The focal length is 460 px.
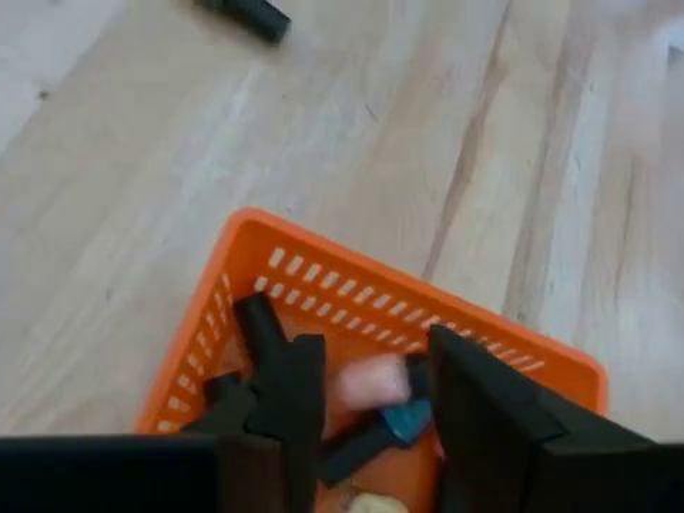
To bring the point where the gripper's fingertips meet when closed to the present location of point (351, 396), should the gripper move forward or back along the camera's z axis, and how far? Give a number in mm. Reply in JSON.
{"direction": "forward", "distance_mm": 69}

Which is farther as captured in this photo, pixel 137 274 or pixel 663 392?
pixel 663 392

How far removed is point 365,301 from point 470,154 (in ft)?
0.44

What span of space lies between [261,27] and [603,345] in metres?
0.25

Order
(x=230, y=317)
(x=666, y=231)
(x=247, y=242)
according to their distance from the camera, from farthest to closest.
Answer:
(x=666, y=231) > (x=230, y=317) > (x=247, y=242)

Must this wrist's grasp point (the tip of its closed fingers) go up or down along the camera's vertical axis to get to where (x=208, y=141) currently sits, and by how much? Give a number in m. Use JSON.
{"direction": "up", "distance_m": 0.073}

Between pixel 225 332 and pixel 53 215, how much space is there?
3.24 inches

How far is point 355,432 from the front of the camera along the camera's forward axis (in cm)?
17.7

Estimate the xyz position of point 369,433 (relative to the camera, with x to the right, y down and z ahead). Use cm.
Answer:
(1.0, 6.7, 17.4)

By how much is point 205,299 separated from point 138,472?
10.1 cm

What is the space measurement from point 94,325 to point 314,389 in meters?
0.13

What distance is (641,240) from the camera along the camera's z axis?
0.950ft

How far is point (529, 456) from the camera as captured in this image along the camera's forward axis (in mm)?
61

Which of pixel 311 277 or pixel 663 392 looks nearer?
pixel 311 277

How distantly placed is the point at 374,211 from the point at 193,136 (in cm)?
9.2

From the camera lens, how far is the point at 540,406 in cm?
6.7

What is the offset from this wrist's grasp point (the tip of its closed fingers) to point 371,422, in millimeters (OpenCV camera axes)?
(4, 44, 69)

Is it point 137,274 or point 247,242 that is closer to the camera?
point 247,242

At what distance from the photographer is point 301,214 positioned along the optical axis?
0.21 meters

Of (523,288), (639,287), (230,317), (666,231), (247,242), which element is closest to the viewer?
(247,242)

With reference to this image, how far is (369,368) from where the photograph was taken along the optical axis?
181mm

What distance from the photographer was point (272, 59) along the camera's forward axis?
236 mm

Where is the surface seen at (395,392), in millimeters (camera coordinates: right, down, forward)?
(20, 51, 174)

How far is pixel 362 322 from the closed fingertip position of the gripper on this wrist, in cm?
7.8

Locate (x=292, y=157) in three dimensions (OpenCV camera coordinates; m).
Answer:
(-0.024, -0.048, 0.222)

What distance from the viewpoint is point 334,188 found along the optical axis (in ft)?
0.74

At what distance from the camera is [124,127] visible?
0.651 ft
